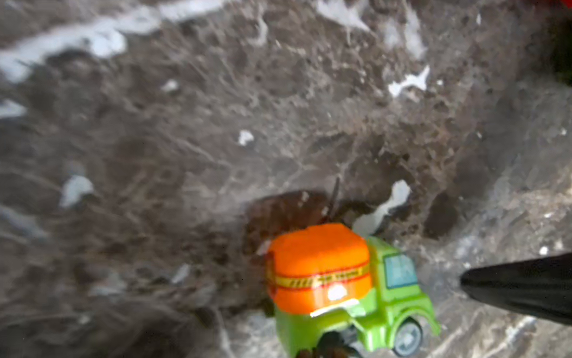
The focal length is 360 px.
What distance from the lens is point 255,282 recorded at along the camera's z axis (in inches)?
4.76

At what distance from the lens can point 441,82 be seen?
13.0cm

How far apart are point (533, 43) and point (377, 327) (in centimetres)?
12.7

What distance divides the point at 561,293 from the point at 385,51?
0.085 metres

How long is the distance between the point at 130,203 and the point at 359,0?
0.296 feet

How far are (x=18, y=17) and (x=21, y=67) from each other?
0.011 metres

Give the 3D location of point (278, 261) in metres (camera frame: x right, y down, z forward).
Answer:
(-0.001, 0.021, 0.104)

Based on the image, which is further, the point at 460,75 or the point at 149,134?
the point at 460,75

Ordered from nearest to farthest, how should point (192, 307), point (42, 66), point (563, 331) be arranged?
point (42, 66) → point (192, 307) → point (563, 331)

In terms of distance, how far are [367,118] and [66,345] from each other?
0.107 m

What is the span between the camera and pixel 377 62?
121mm

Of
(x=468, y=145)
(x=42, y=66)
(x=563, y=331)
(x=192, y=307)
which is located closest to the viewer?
(x=42, y=66)

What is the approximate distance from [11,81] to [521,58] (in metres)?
0.171

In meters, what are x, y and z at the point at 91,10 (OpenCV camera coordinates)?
(-0.048, -0.039, 0.095)

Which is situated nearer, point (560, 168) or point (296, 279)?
point (296, 279)

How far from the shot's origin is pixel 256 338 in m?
0.124

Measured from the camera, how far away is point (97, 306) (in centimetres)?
10.8

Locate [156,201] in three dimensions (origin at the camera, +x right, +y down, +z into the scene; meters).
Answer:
(-0.035, 0.006, 0.108)

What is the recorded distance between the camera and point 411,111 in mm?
128

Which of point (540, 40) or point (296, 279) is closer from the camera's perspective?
point (296, 279)

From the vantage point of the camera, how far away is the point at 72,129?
3.87 inches

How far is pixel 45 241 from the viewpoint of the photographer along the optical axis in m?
0.101

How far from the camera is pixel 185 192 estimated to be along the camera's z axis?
10.9 cm
